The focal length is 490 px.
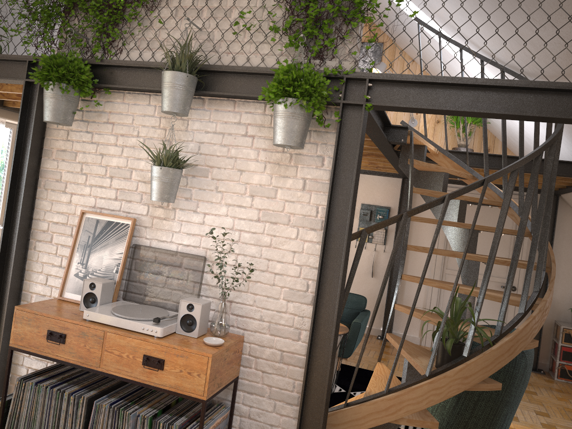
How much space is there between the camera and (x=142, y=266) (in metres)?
3.12

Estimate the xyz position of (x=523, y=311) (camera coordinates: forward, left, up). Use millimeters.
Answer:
(3054, -1467, -728)

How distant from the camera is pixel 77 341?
2710mm

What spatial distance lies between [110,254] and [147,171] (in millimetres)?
572

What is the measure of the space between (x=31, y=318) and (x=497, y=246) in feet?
8.93

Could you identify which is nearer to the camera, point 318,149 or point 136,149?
point 318,149

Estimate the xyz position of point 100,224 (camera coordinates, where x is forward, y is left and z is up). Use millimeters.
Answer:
(3198, 1196, -199)

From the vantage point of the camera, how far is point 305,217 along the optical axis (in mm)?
2844

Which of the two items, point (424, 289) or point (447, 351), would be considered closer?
point (447, 351)

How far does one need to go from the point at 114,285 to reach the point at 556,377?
5.76 m

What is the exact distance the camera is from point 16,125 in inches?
231

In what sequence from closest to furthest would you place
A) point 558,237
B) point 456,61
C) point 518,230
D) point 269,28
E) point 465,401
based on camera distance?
point 269,28 → point 518,230 → point 465,401 → point 456,61 → point 558,237

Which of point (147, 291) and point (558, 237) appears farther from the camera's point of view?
point (558, 237)

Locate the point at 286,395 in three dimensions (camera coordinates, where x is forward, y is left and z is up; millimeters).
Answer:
(2815, -2, -1151)

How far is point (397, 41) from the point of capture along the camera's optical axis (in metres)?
7.21

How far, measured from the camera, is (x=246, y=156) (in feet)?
9.76

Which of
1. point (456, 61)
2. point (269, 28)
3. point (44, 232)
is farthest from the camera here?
point (456, 61)

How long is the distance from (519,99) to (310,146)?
1120 mm

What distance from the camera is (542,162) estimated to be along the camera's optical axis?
15.4 feet

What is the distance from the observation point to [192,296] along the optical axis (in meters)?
2.99

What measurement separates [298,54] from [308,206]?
880 millimetres

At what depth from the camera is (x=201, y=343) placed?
2.63 m

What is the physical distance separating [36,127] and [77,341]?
5.00ft
